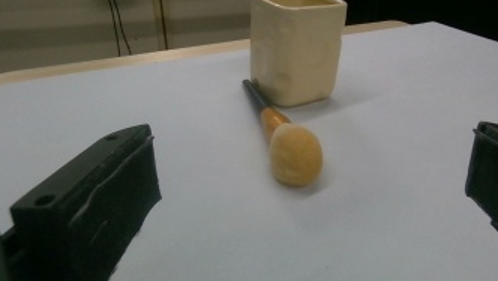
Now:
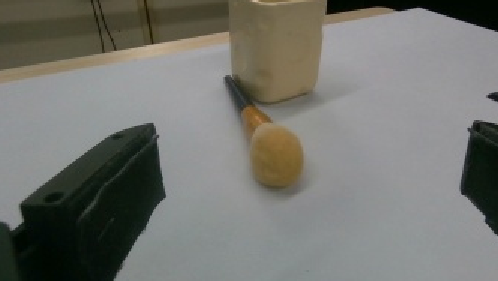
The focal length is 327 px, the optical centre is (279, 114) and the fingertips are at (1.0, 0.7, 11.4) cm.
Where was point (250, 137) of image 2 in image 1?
[269, 137]
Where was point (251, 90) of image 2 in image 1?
[269, 94]
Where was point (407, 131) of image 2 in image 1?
[422, 137]
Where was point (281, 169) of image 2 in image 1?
[301, 167]
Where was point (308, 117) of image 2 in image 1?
[326, 121]
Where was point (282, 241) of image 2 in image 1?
[301, 238]
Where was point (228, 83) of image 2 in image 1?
[247, 87]
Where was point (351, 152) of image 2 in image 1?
[369, 155]
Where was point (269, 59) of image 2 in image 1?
[289, 62]
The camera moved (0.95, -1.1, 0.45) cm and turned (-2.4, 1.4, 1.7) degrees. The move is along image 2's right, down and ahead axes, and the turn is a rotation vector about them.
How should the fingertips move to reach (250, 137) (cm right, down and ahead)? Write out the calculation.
In image 1: (269, 137)
Lens distortion: small
Corrected for the turn = (269, 137) rotated by (2.4, -1.4, -1.7) degrees = (262, 124)
Shift in y = 124 − 137 = -13 px
Pixels from centre = 124 − 114 = 10 px
Depth = (focal length × move down − pixels from centre × move ahead) ÷ shift = (327 × (-1.1) − 10 × 0.45) ÷ (-13) = (-359.7 − 4.5) ÷ (-13) = -364.2 ÷ (-13) = 28.0 cm
Right of the camera = (x − centre x) × depth ÷ focal length = (250 − 279) × 28.0 ÷ 327 = -2.5 cm
Down from the camera = (y − centre y) × depth ÷ focal length = (137 − 114) × 28.0 ÷ 327 = 2.0 cm
From the fingertips = (right, down, depth) − fingertips = (-2.5, 2.0, 28.0) − (1.0, 0.7, 11.4) = (-3.5, 1.3, 16.6) cm
Between the fingers? no
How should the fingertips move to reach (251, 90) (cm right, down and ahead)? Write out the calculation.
In image 1: (269, 94)
Lens distortion: small
Corrected for the turn = (269, 94) rotated by (2.4, -1.4, -1.7) degrees = (260, 81)
Shift in x = 260 − 251 = 9 px, too small to triangulate
Depth ≈ 34.4 cm
Right of the camera = (x − centre x) × depth ÷ focal length = (251 − 279) × 34.4 ÷ 327 = -2.9 cm
Down from the camera = (y − centre y) × depth ÷ focal length = (90 − 114) × 34.4 ÷ 327 = -2.5 cm
From the fingertips = (right, down, depth) − fingertips = (-2.9, -2.5, 34.4) − (1.0, 0.7, 11.4) = (-3.9, -3.2, 23.0) cm
Between the fingers? no
